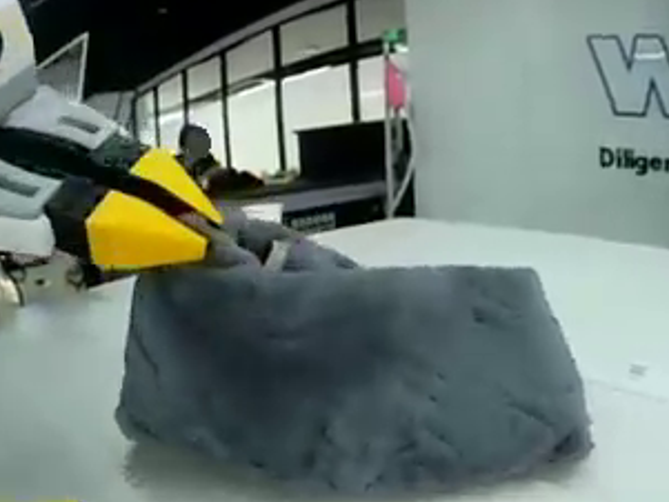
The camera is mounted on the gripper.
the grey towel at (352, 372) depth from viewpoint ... 8.8 inches
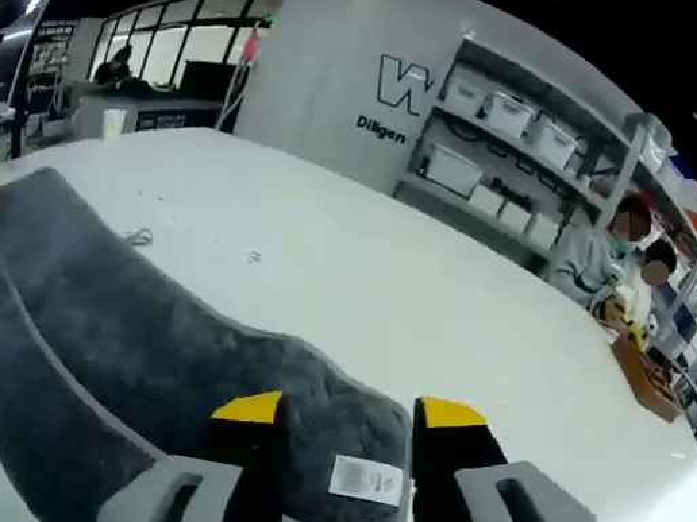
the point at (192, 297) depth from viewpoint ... 9.1 inches
